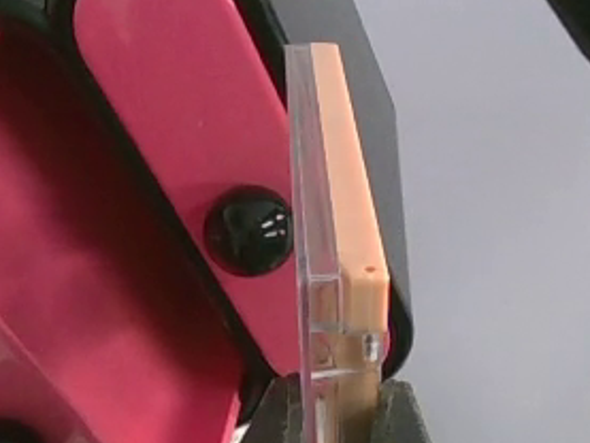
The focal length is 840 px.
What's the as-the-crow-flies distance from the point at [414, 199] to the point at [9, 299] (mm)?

455

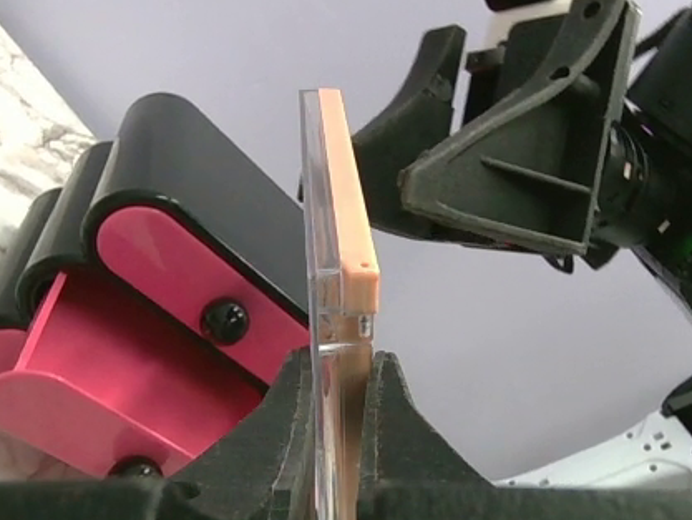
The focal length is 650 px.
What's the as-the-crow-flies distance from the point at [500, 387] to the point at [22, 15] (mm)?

761

